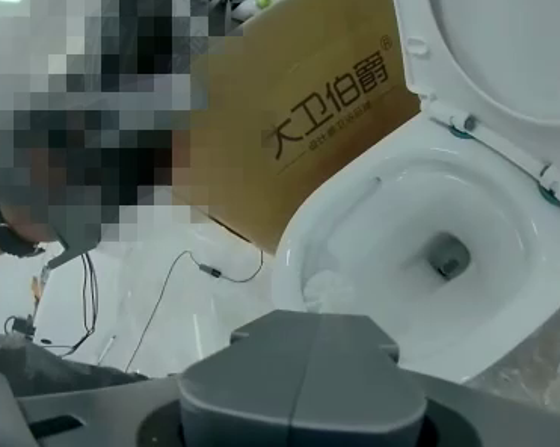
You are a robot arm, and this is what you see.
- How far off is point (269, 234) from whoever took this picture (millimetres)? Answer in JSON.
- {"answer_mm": 692}
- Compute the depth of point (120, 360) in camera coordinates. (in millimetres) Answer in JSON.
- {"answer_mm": 1217}
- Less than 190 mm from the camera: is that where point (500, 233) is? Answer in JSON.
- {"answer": false}
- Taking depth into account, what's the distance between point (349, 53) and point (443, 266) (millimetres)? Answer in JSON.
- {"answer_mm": 514}
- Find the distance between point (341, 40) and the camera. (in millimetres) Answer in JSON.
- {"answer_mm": 402}
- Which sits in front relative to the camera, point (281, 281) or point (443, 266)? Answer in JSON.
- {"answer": "point (281, 281)"}
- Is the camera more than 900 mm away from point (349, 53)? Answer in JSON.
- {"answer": false}
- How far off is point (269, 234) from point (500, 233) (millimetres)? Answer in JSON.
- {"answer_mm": 571}
